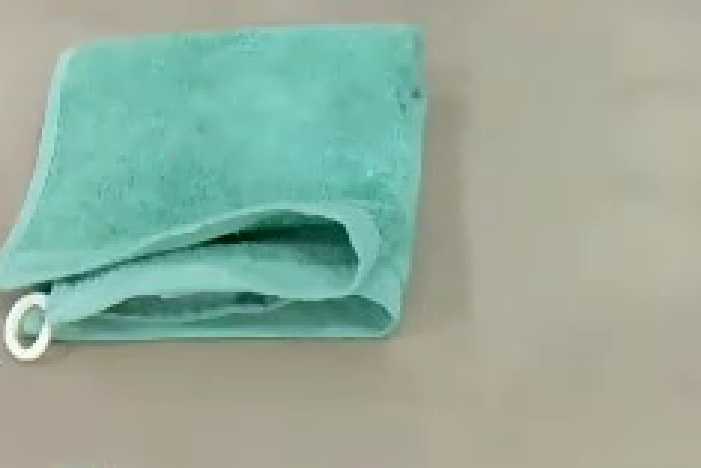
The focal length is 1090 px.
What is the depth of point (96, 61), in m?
0.57
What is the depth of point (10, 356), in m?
0.46
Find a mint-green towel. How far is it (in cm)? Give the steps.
Location: (225, 192)
Endpoints: (31, 183), (416, 183)
Apparent size = 416 - 31 = 385 px
Physical size ≈ 19.2 cm
Depth = focal length * physical size / apparent size = 1090 * 19.2 / 385 = 54.4 cm
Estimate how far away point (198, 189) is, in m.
0.51
